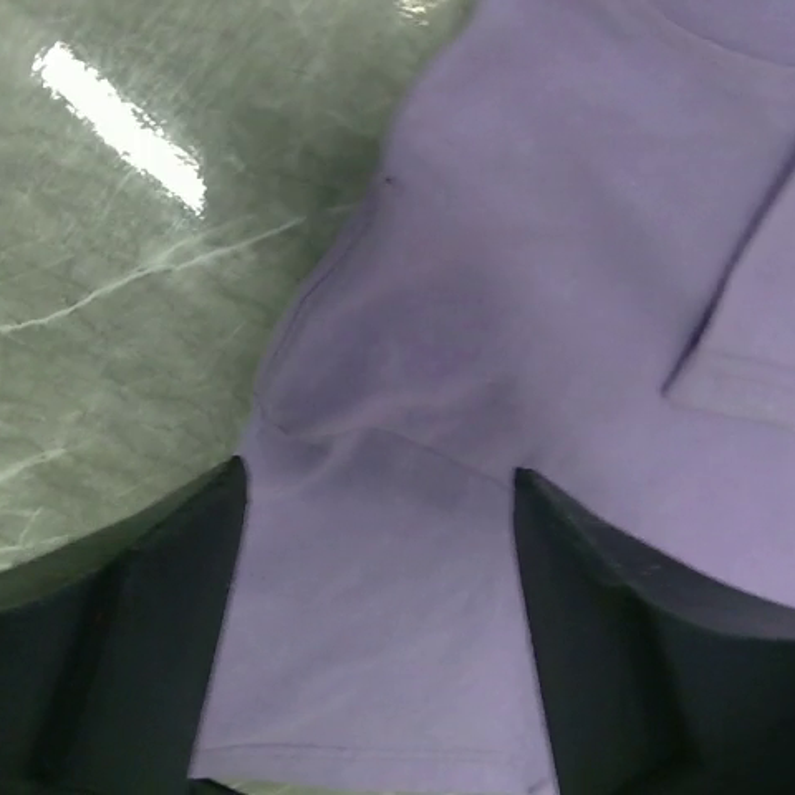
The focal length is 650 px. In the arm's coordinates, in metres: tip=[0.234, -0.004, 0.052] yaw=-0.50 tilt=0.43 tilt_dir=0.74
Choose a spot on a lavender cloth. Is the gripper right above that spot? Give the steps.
Lavender cloth: at (588, 156)
Going straight down, the gripper lands at: (362, 392)
Error right in the picture ≈ 0.059 m
Error up in the picture ≈ 0.065 m
Picture right, in the arm's axes = (cos(yaw), sin(yaw)) = (cos(-0.50), sin(-0.50)) = (0.878, -0.479)
Picture up, in the arm's axes = (-sin(yaw), cos(yaw)) = (0.479, 0.878)
Move = error right × picture right + error up × picture up = 0.059 × (0.878, -0.479) + 0.065 × (0.479, 0.878) = (0.083, 0.029) m
Goal = tip + move = (0.234, -0.004) + (0.083, 0.029) = (0.317, 0.025) m
Length of the move = √(0.083² + 0.029²) = 0.088 m
Lined up (within 0.02 m)? 0.088 ≥ 0.02, so no
